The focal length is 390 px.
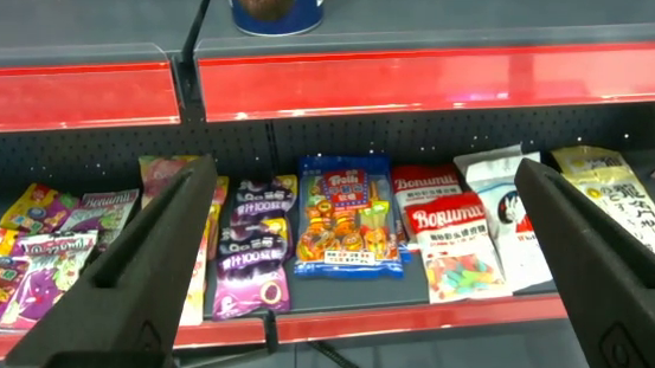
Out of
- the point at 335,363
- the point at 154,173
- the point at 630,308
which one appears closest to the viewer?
the point at 630,308

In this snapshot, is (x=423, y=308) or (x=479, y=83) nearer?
(x=479, y=83)

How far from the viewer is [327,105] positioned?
261 millimetres

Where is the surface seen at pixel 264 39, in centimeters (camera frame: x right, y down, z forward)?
(-4.2, -9.5, 25.8)

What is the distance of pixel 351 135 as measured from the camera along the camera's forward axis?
68.4cm

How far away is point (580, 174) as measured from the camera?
68.7 cm

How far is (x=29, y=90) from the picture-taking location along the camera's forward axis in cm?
25.6

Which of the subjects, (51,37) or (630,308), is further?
(51,37)

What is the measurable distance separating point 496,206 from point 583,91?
0.375 metres

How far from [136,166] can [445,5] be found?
0.610 m

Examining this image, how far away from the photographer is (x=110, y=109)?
26.1 centimetres

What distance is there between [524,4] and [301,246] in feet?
1.373

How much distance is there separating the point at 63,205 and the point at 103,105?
534 mm

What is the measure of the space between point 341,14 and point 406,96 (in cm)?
7.9

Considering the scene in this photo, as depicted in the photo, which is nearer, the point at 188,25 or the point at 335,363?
the point at 188,25

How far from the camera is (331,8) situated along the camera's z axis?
0.288 metres

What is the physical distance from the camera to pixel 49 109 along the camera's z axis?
0.261m

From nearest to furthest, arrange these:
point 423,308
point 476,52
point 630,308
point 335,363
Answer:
point 630,308 → point 476,52 → point 423,308 → point 335,363

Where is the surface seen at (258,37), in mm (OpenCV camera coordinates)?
(-46, -97, 260)

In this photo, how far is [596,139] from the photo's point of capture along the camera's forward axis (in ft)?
2.429

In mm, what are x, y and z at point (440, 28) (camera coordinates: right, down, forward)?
(76, -105, 265)

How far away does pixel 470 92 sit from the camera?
263mm

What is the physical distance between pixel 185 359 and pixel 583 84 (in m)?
0.902
